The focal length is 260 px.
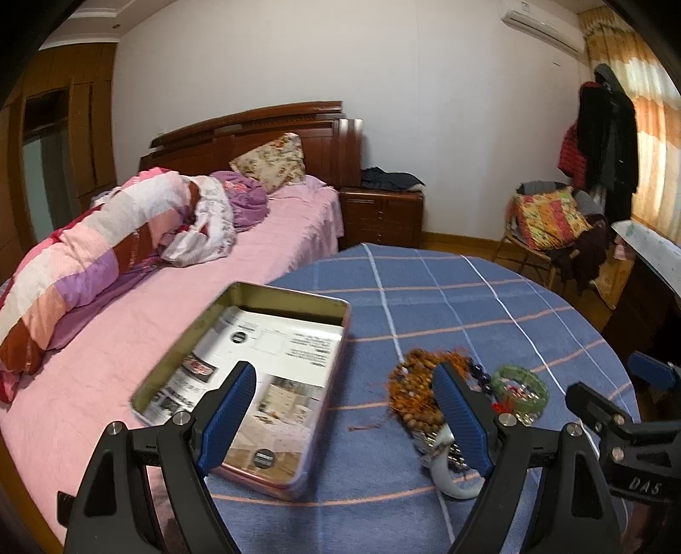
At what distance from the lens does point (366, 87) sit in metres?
1.43

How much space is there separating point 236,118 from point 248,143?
0.26 meters

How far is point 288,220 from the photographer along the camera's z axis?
1.11 meters

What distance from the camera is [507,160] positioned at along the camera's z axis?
5.087ft

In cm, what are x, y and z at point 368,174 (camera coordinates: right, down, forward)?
(18.0, -83.5, 169.5)

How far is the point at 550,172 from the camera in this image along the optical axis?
1499 millimetres

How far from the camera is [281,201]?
137.6 centimetres

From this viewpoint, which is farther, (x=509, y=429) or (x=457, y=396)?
(x=457, y=396)

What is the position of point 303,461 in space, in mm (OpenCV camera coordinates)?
(-24, 102, 136)

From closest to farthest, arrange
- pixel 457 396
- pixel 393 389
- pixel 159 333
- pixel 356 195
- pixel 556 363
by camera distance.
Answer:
pixel 457 396, pixel 393 389, pixel 556 363, pixel 159 333, pixel 356 195

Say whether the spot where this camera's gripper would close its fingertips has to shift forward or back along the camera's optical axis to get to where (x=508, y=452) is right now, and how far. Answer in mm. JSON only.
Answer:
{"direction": "back", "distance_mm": 78}

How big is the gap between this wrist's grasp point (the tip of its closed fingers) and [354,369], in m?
0.14

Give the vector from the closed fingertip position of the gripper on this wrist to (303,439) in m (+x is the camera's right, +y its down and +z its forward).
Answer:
(-0.032, 0.084, 0.059)

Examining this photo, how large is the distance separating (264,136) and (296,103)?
342 mm

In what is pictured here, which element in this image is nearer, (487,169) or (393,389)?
(393,389)

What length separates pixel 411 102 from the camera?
145.6 centimetres

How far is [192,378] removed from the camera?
0.717 feet

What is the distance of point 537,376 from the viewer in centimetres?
23.1

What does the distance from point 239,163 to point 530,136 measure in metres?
2.22

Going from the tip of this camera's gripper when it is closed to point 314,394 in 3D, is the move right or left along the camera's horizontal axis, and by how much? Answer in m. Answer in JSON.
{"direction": "left", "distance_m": 0.025}

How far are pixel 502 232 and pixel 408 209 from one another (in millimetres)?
1017

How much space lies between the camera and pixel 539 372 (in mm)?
236

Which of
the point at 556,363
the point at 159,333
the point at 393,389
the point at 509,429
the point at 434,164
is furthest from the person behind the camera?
the point at 434,164

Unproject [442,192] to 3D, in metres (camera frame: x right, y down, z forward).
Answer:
(0.769, -0.779, 1.800)

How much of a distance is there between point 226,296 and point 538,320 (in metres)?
0.43

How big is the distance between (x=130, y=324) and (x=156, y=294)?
0.453ft

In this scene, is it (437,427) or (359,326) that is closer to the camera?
(437,427)
